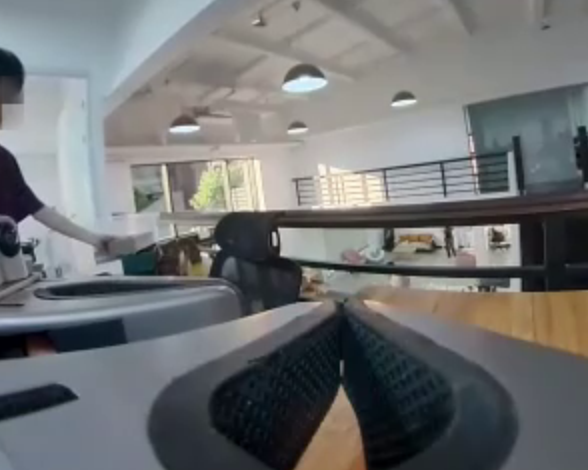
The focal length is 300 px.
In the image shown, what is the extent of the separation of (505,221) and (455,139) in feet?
23.902

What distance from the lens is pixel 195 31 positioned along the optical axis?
2.045 meters

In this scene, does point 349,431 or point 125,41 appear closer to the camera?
point 349,431

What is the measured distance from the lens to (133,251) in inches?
63.64

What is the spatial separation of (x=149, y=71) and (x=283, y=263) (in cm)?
278.4

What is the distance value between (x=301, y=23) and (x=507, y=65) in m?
5.080

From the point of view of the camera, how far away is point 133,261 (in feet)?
5.359

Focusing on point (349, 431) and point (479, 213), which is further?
point (479, 213)

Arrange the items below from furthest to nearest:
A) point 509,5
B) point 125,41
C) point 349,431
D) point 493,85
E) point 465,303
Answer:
point 493,85, point 509,5, point 125,41, point 465,303, point 349,431

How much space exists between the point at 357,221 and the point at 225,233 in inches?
22.89

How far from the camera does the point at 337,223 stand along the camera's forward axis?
1431 millimetres

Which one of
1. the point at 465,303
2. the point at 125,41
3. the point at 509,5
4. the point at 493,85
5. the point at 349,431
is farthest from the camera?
the point at 493,85

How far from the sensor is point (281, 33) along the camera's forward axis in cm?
529.7

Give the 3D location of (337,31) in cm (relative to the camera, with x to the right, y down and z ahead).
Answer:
(82.3, -426.3, 536.0)

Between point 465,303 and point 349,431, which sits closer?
point 349,431

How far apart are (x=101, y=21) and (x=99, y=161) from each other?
5.855 ft

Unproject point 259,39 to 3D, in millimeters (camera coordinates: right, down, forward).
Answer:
(-831, -3881, 5279)

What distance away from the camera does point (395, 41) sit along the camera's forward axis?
5.894 meters

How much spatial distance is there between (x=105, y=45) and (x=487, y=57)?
7.849 metres

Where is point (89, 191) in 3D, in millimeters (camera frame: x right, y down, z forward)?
(-2490, -404, 3396)

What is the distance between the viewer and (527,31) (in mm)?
4675

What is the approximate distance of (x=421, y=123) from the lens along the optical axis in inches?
290.30

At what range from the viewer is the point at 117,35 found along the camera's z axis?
10.026 ft
